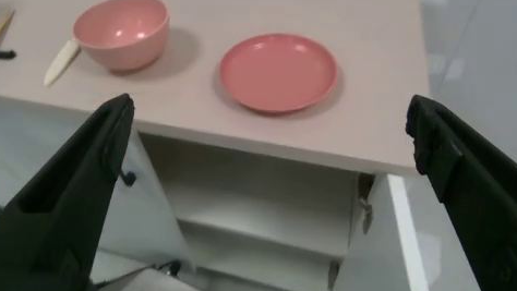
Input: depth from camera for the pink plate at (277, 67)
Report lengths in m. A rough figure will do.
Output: About 0.54m
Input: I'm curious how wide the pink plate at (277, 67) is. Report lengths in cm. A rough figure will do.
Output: About 16cm
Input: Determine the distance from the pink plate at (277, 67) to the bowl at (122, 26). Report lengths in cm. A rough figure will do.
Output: About 27cm
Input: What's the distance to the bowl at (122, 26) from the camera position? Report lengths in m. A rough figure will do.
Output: About 0.59m
